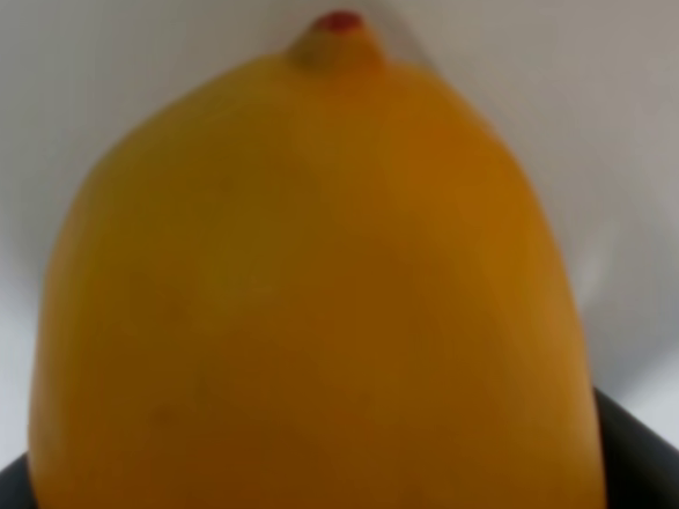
Prompt: Depth to the point at (72, 32), please. (Unit: cm) Leave out the unit.
Response: 9.5

Prompt: How far is the point at (477, 53) to the point at (625, 59)? (Unit: cm) Leave out the unit.
Response: 1.9

Prompt: Depth to the point at (477, 53), please. (Unit: cm) Leave out the unit.
Response: 9.3

Prompt: Estimate the camera's range to the point at (625, 59). (Unit: cm) Leave out the unit.
Response: 9.2

Prompt: I want to know how far the point at (651, 445) is from the camera. (Unit: cm) Leave out the unit.
Response: 9.5

Prompt: What's the distance to the point at (605, 94) from the camera position? (Unit: cm) Leave out the unit.
Response: 9.4

Prompt: Please report the distance between the lens and the point at (52, 20). (Unit: cm) Leave out the unit.
Response: 9.4

